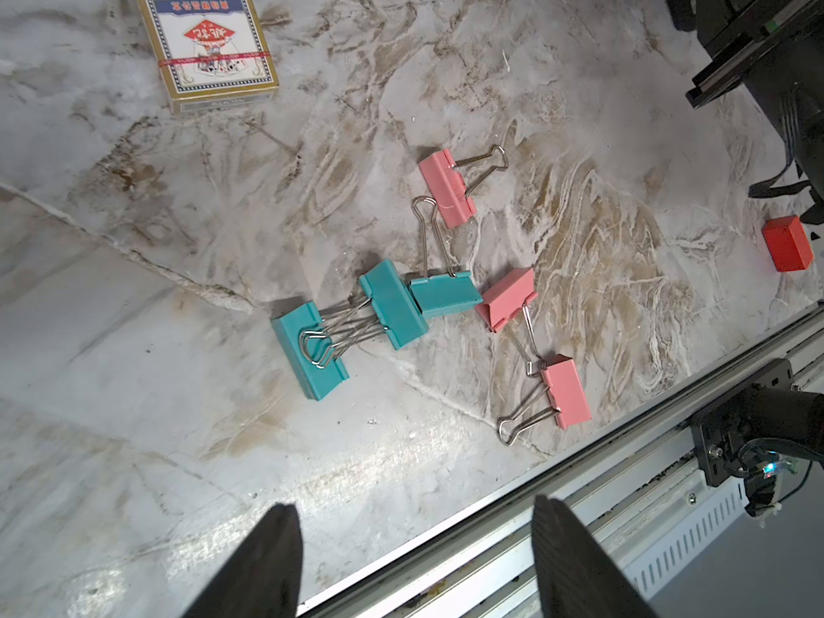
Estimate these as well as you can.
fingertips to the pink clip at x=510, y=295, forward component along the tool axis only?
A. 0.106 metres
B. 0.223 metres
B. 0.223 metres
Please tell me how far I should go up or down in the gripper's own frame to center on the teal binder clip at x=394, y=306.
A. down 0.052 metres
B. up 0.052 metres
A. down 0.052 metres
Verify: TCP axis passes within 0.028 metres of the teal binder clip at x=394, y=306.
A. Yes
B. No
B. No
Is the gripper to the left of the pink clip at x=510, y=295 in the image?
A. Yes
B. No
A. Yes
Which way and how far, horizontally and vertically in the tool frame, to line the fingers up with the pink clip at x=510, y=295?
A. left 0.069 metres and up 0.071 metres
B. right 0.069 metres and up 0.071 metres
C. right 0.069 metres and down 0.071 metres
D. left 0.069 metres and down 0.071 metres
C. right 0.069 metres and down 0.071 metres
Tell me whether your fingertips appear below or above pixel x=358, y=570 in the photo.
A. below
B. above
B. above
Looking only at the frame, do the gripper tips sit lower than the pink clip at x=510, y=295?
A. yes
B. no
A. yes
